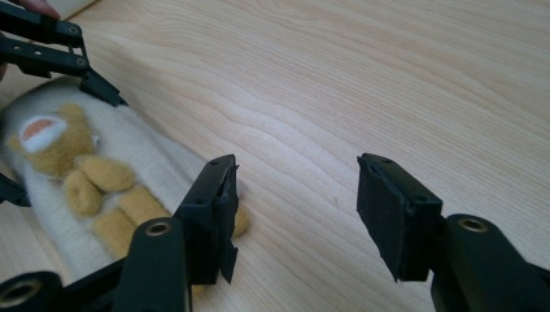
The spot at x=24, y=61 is 6.2 centimetres above the work surface.
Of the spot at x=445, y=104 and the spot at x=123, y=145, the spot at x=123, y=145 is higher.
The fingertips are 6.1 centimetres off the work surface.
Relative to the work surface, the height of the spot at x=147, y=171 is 2.8 centimetres.
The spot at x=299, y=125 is 0.0 centimetres above the work surface.
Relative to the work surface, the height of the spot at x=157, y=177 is 2.7 centimetres.
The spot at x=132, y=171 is 3.1 centimetres above the work surface.
